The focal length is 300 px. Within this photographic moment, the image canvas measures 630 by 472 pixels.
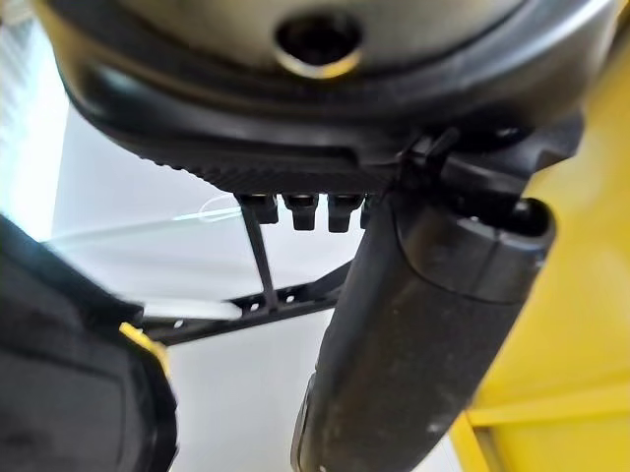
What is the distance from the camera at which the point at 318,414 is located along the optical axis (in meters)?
0.078

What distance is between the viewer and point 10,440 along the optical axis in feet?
0.448

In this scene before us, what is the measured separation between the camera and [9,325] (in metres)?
0.158

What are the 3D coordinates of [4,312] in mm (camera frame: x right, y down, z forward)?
(-175, 35, 158)

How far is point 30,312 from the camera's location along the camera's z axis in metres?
0.173

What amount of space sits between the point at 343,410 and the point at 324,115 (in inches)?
2.61

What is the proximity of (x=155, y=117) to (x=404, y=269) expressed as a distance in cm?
5.3

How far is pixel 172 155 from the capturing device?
0.198 ft

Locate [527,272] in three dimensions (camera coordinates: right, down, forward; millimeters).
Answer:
(35, 4, 52)

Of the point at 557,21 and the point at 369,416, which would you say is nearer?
the point at 557,21

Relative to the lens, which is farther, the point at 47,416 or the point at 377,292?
the point at 47,416

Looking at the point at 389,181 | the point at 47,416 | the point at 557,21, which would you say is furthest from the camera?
the point at 47,416

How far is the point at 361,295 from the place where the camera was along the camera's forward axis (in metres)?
0.065

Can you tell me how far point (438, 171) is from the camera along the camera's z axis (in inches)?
2.17

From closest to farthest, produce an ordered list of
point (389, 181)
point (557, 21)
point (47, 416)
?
1. point (557, 21)
2. point (389, 181)
3. point (47, 416)

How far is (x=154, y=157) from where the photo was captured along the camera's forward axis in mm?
61

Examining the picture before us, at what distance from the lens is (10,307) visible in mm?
162

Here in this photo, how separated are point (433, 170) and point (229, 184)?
0.171ft

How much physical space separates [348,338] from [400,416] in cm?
2.2

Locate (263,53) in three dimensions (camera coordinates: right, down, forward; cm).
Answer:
(-1.1, -3.1, 4.8)

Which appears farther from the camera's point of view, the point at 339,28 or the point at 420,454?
the point at 420,454

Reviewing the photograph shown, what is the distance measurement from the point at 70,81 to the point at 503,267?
8.2 cm
